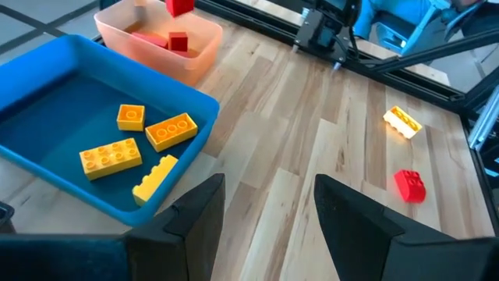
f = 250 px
which direction should the robot hand go, and how much, to face the red studded block at pixel (179,39) straight on
I need it in centimetres.
Left: 14.7 centimetres, then up: 7.7 centimetres
Let me know the depth of the blue bin at pixel (68,82). I need it in centimetres.
38.7 centimetres
Looking down the gripper's axis, how far ahead of the tips is the red studded block at pixel (179,39) (centimetres)?
41.8 centimetres
